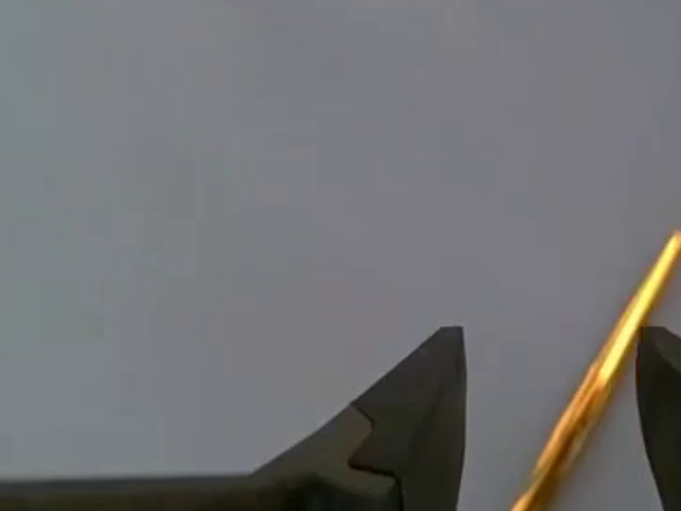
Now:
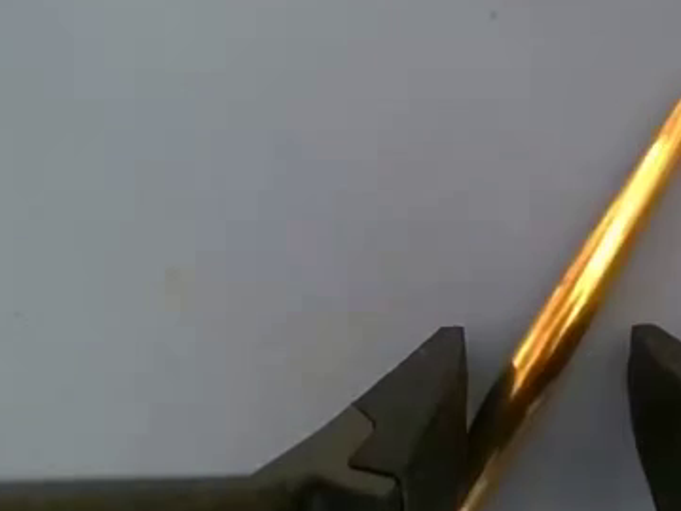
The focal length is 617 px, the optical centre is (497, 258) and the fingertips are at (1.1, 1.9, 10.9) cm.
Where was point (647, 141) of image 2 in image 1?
[637, 285]
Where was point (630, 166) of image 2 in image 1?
[624, 305]
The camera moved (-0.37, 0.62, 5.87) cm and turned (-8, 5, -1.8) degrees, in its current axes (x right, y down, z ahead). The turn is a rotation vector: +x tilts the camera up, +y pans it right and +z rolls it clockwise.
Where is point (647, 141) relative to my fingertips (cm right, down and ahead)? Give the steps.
In image 1: (637, 285)
Lens distortion: small
With the camera's turn undone = (637, 285) rotated by (8, -5, 1.8) degrees = (582, 202)
Shift in x = 582 - 647 = -65 px
Pixels from centre = 582 - 497 = 85 px
Depth = (focal length × move right - pixels from centre × move ahead) / shift = (617 × (-0.37) - 85 × 5.87) / (-65) = (-228.29 - 498.95) / (-65) = -727.24 / (-65) = 11.2 cm
Right of the camera = (x - centre x) × depth / focal length = (647 - 497) × 11.2 / 617 = 2.7 cm
Down from the camera = (y - centre y) × depth / focal length = (141 - 258) × 11.2 / 617 = -2.1 cm
From the fingertips = (right, down, depth) - fingertips = (2.7, -2.1, 11.2) - (1.1, 1.9, 10.9) = (1.6, -4.0, 0.3) cm
Would the fingertips close on that exact spot? no
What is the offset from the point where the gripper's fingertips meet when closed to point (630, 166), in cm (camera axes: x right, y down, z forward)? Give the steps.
In image 1: (624, 305)
Lens distortion: small
With the camera's turn undone = (624, 305) rotated by (8, -5, 1.8) degrees = (568, 222)
Shift in x = 568 - 630 = -62 px
Pixels from centre = 568 - 497 = 71 px
Depth = (focal length × move right - pixels from centre × move ahead) / shift = (617 × (-0.37) - 71 × 5.87) / (-62) = (-228.29 - 416.77) / (-62) = -645.06 / (-62) = 10.4 cm
Right of the camera = (x - centre x) × depth / focal length = (630 - 497) × 10.4 / 617 = 2.2 cm
Down from the camera = (y - centre y) × depth / focal length = (166 - 258) × 10.4 / 617 = -1.6 cm
From the fingertips = (right, down, depth) - fingertips = (2.2, -1.6, 10.4) - (1.1, 1.9, 10.9) = (1.1, -3.5, -0.5) cm
Would the fingertips close on that exact spot? no
